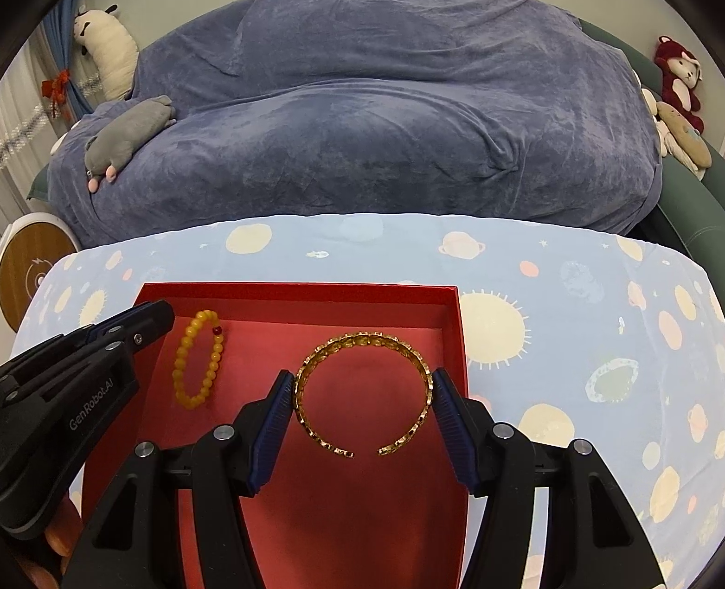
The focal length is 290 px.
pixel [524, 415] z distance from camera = 158 millimetres
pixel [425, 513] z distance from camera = 129 millimetres
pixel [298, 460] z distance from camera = 155 millimetres
